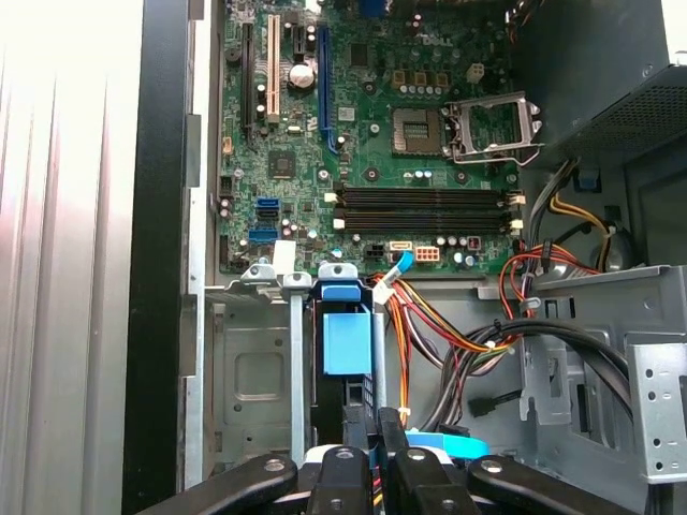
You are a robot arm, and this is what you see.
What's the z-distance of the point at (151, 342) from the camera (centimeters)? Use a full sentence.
The point at (151, 342) is at a depth of 15.7 centimeters.
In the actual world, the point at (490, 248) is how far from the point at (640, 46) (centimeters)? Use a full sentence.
The distance separating the point at (490, 248) and the point at (640, 46) is roughly 16.2 centimeters.
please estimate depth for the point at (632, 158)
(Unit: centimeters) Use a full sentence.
The camera is separated from the point at (632, 158) by 34.9 centimeters.
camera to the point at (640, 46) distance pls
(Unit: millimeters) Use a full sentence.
The point at (640, 46) has a depth from the camera of 239 millimeters.
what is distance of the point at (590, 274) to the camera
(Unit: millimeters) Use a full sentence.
The camera sees the point at (590, 274) at a depth of 308 millimeters.
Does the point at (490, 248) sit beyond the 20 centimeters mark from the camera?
Yep.
